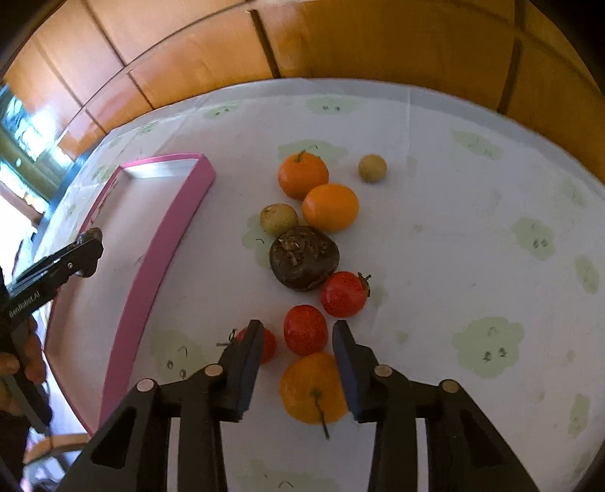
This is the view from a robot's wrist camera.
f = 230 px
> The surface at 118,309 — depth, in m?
0.177
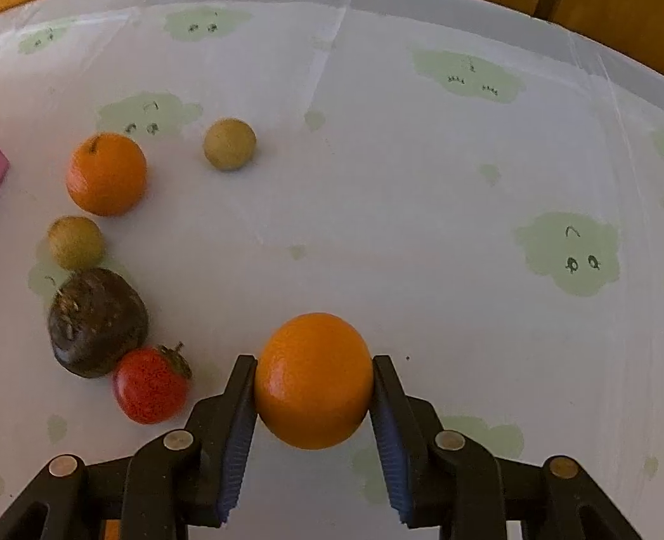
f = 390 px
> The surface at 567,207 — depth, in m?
0.174
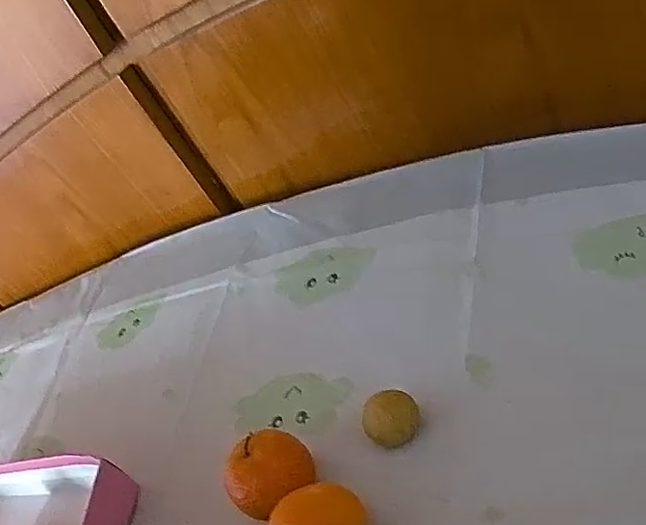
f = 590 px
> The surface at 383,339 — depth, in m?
0.293
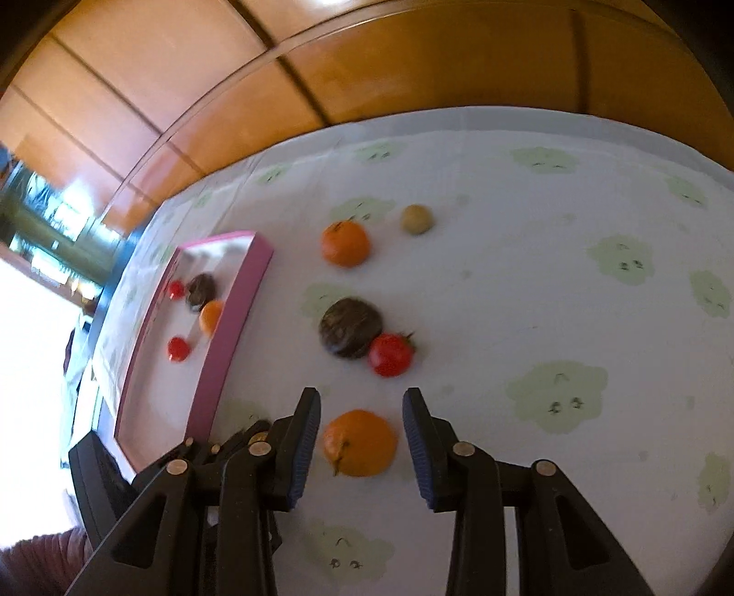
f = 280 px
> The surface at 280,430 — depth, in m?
0.087
